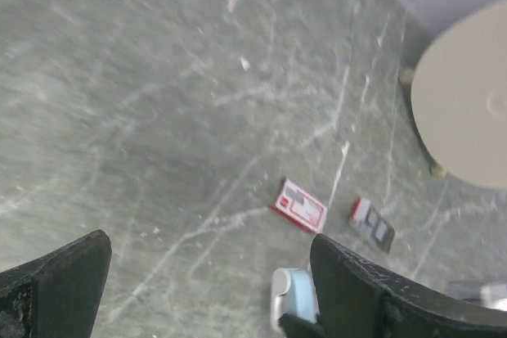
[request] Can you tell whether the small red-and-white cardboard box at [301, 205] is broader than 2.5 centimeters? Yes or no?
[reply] yes
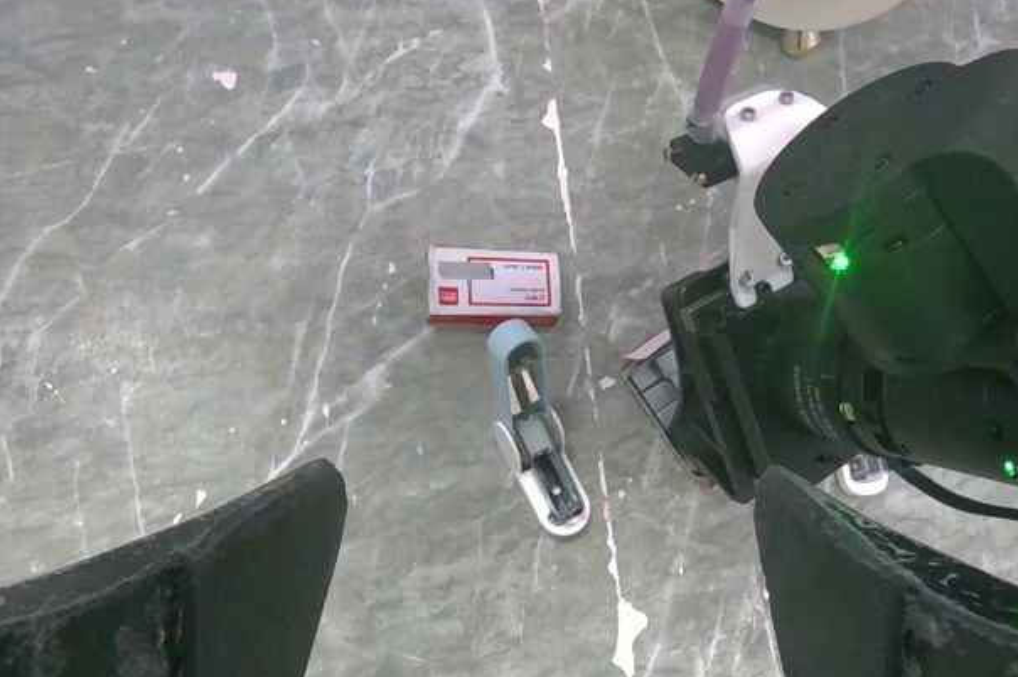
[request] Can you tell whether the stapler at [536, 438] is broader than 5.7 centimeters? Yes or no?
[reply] no
